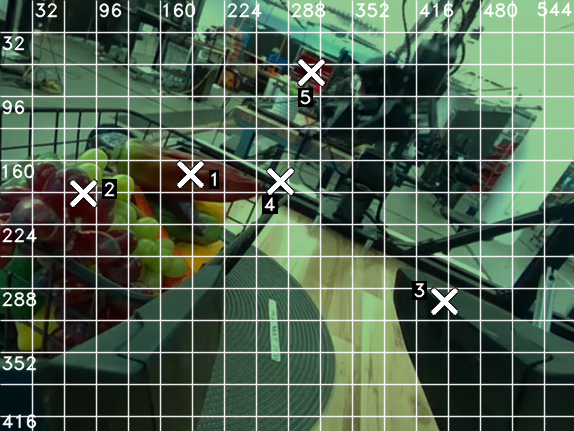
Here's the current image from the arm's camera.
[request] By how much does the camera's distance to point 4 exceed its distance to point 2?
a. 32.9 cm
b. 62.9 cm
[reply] b
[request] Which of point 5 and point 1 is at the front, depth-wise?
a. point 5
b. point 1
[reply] b
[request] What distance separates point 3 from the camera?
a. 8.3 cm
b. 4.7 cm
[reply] a
